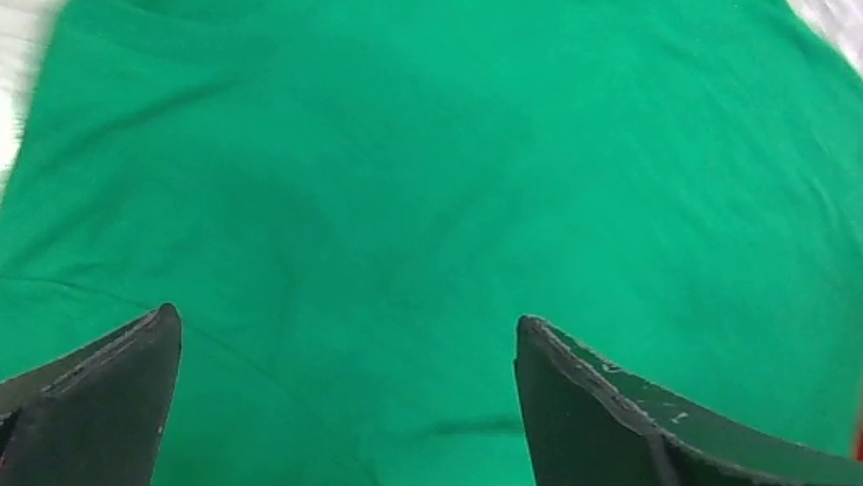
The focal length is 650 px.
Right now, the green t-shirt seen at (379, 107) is 7.7 inches from the gripper tips.
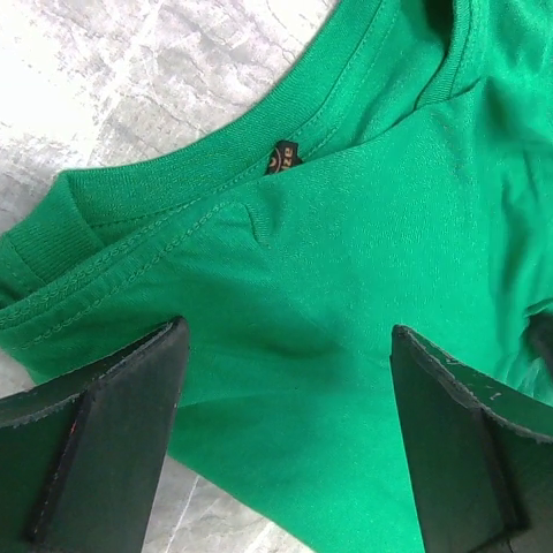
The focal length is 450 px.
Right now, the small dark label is 2.4 inches from the gripper tips.
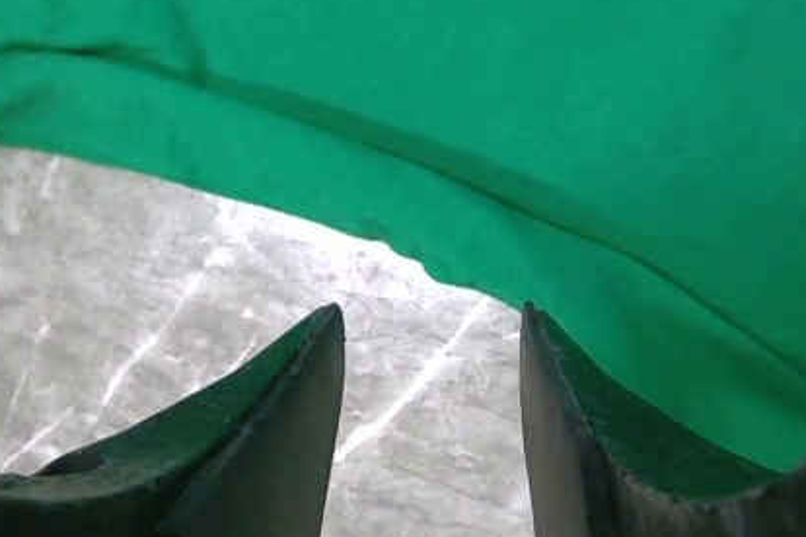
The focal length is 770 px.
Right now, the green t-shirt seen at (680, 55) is 4.5 inches from the gripper tips.
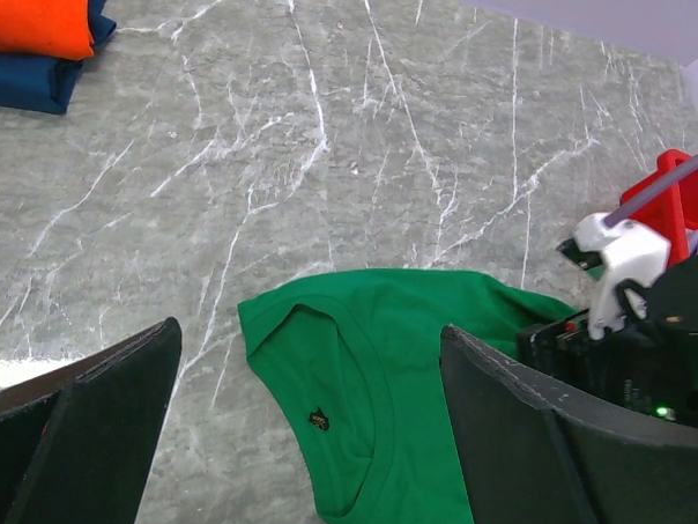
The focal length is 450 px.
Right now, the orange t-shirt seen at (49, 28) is 14.3 inches from the gripper tips.
